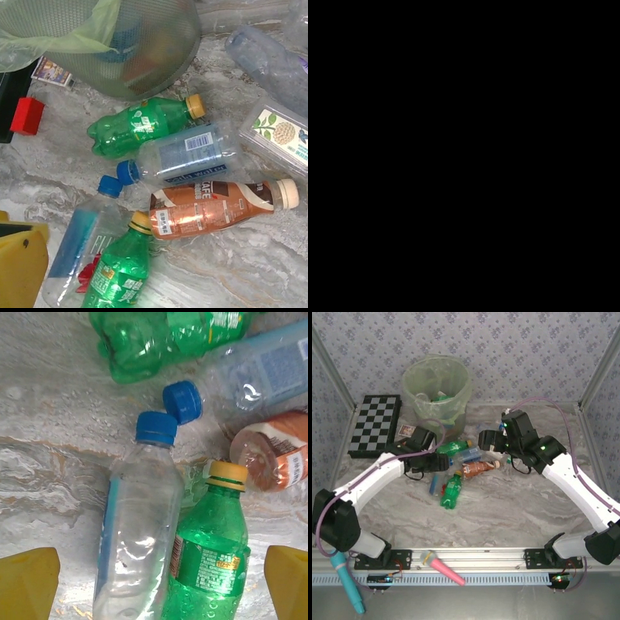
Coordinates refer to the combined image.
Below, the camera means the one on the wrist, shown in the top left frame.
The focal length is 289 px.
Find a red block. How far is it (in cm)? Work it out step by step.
Pixel: (26, 116)
Edge pixels: (22, 134), (33, 97)
Size in the image = √((33 − 22)² + (134 − 97)²) = 39 px
Actual size ≈ 6.5 cm
Distance = focal length × actual size / size in the image = 289 × 6.5 / 39 = 48.2 cm
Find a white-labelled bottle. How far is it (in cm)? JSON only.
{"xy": [289, 138], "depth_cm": 29.9}
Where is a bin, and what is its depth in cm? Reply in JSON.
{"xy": [132, 38], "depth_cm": 31.8}
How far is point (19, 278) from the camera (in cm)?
8.1
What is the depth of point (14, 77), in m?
0.52
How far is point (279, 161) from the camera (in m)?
0.31
